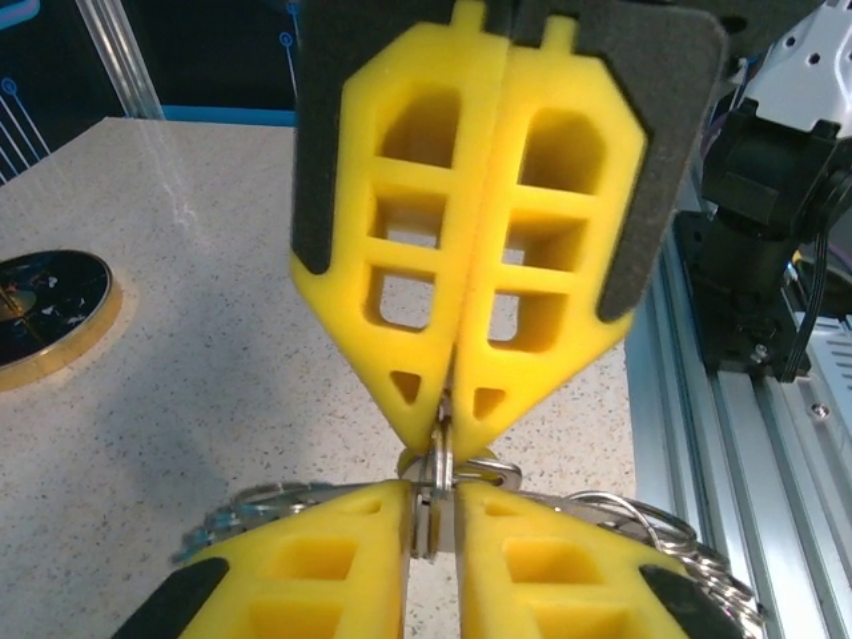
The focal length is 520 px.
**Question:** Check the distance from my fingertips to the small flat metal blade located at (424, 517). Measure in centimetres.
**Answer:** 0.3 centimetres

